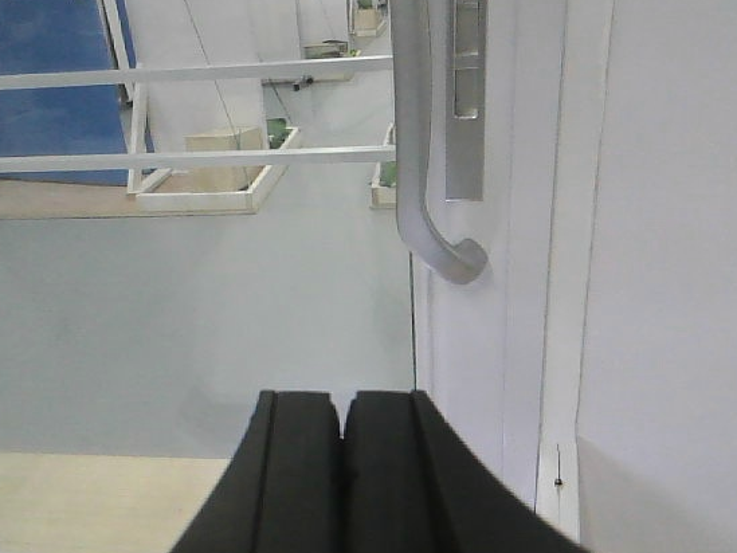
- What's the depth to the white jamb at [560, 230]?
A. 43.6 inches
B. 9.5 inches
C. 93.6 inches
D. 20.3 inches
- D. 20.3 inches
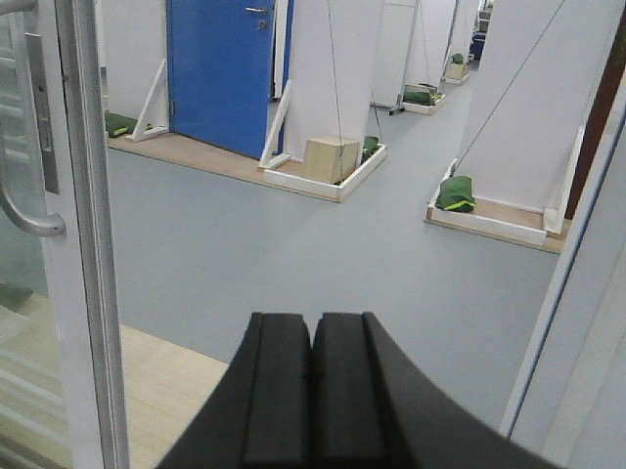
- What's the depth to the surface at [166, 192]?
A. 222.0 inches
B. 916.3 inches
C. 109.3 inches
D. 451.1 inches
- C. 109.3 inches
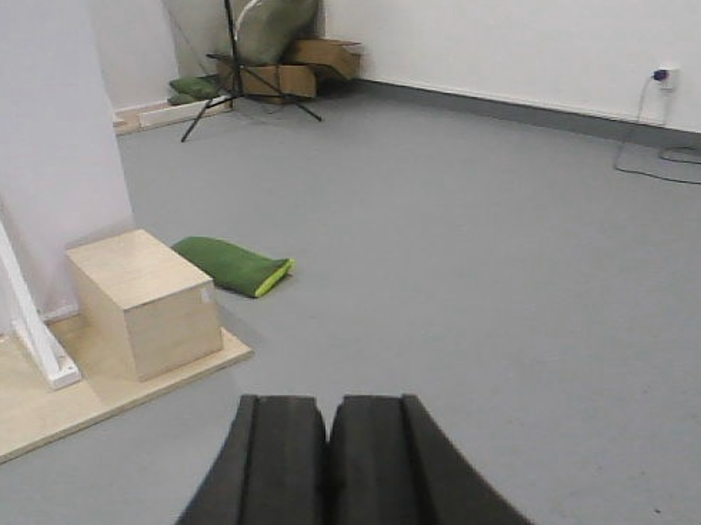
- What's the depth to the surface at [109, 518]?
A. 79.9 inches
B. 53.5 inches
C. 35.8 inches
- B. 53.5 inches
